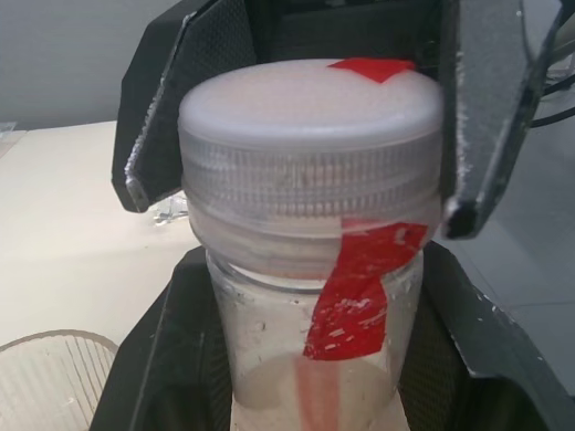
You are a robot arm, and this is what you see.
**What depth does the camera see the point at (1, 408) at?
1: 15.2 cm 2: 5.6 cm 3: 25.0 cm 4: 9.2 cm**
1

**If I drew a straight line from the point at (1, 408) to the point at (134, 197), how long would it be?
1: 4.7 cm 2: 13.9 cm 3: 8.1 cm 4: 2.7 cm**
2

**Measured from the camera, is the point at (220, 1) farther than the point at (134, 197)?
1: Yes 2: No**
1

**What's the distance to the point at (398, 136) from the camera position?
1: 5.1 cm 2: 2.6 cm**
1

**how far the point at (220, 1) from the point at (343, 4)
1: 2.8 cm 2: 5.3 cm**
1

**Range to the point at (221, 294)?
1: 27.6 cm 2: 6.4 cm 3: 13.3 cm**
2

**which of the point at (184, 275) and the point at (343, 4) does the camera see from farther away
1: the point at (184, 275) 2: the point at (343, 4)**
2

